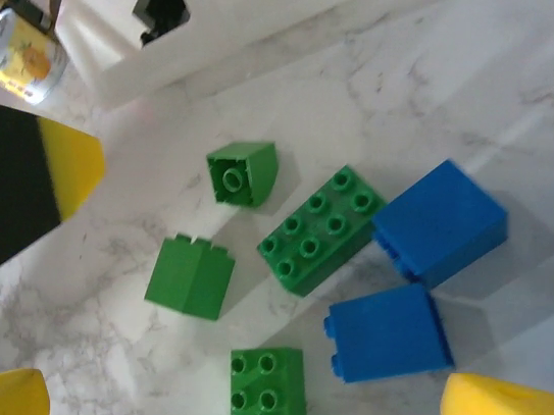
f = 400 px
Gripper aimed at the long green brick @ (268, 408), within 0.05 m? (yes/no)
No
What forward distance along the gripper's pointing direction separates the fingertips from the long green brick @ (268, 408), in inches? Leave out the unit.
2.4
